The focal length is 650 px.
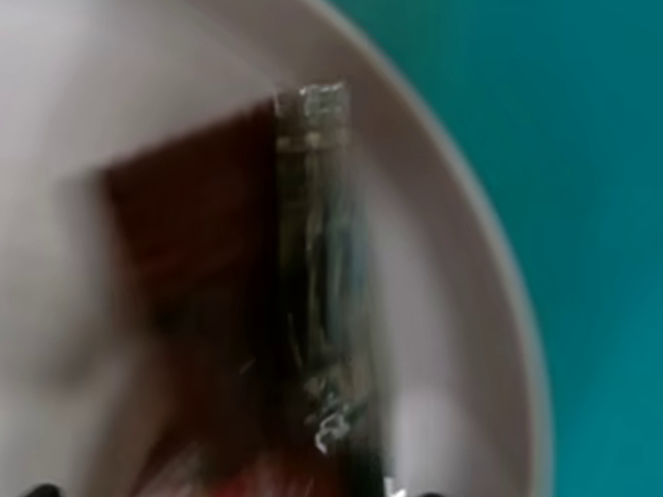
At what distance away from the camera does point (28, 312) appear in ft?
0.349

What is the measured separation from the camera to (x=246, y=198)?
98 millimetres

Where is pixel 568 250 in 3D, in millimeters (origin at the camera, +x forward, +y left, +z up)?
(120, -41, -1)

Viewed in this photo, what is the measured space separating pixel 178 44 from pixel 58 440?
0.073 metres

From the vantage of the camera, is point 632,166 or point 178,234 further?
point 632,166

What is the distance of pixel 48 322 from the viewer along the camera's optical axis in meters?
0.107

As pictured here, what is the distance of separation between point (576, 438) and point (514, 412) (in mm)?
15

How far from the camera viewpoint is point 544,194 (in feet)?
0.387

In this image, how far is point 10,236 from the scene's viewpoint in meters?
0.103

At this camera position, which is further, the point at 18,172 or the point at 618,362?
the point at 618,362

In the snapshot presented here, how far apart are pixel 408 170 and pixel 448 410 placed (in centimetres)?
4.3

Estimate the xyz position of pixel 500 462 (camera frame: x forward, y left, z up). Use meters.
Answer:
(0.122, -0.030, -0.039)

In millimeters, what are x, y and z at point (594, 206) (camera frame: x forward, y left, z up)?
(119, -45, 7)

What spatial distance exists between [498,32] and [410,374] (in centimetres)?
5.9

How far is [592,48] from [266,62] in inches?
2.10

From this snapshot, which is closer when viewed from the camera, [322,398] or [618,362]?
[322,398]

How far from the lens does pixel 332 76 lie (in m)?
0.109

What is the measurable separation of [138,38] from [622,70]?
0.079m

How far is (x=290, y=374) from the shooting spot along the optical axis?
0.099 meters

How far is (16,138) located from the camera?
3.95 inches

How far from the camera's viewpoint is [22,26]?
99mm
